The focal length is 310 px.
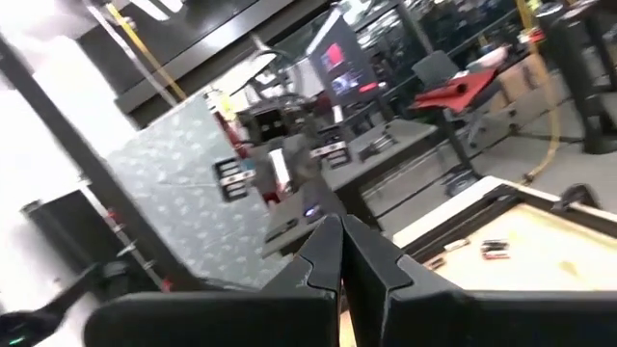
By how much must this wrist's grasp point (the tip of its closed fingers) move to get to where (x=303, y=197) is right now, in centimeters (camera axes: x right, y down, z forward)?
(-6.8, 9.8, 141.7)

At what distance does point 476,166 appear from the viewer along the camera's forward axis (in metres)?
2.793

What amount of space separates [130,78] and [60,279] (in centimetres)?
201.4

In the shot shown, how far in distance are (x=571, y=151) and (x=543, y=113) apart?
37.65 inches

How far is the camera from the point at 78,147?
60.5 cm

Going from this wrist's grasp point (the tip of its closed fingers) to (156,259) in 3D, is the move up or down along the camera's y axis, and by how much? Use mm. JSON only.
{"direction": "down", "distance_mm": 164}

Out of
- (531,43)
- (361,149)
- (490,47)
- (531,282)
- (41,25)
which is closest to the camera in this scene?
(531,282)

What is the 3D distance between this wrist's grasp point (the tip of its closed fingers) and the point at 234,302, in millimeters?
78

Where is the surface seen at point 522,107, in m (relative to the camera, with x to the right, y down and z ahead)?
(2.162, -0.687, 3.242)

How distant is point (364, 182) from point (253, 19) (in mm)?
2806

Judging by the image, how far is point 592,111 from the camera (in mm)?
2005

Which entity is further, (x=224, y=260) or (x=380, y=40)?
(x=380, y=40)

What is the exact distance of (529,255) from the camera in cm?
55.1

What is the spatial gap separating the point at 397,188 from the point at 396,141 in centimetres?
229.3

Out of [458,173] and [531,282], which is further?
[458,173]

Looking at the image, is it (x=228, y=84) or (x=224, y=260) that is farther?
(x=228, y=84)

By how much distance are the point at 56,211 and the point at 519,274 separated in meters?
2.962

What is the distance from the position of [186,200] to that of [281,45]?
79.47 inches

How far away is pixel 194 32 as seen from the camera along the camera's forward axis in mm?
3224

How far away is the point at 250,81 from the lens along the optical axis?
3.368 m

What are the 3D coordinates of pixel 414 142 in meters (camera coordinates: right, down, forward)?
(0.339, -0.106, 1.071)

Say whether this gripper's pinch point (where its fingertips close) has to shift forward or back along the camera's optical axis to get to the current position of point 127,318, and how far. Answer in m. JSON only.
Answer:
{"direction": "back", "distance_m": 0.075}

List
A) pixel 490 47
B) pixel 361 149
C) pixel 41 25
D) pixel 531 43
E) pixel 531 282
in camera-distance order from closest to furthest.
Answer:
pixel 531 282
pixel 361 149
pixel 531 43
pixel 490 47
pixel 41 25

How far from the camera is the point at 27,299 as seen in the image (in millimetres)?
2101

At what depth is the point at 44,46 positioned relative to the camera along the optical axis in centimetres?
285.8

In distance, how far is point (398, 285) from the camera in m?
0.060

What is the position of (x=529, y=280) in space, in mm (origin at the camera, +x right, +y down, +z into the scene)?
(352, 177, 509)
